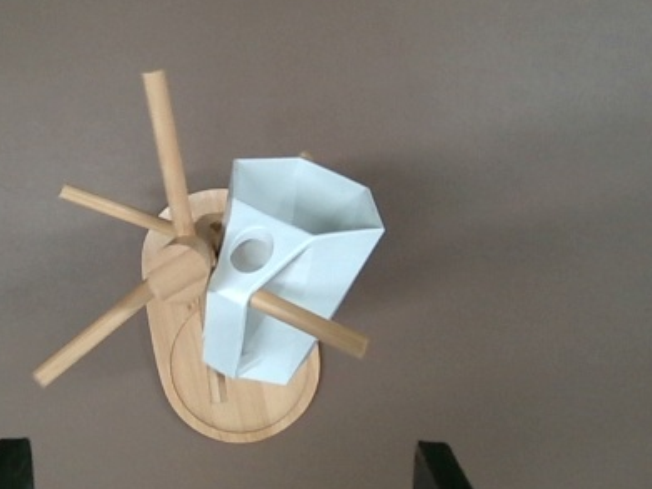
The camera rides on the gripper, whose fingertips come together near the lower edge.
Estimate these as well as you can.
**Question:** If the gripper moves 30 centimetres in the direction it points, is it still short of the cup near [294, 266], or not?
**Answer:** no

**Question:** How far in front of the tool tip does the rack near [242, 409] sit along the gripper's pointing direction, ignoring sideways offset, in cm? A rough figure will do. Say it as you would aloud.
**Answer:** thirty-eight centimetres

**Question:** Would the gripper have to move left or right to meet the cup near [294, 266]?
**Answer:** right

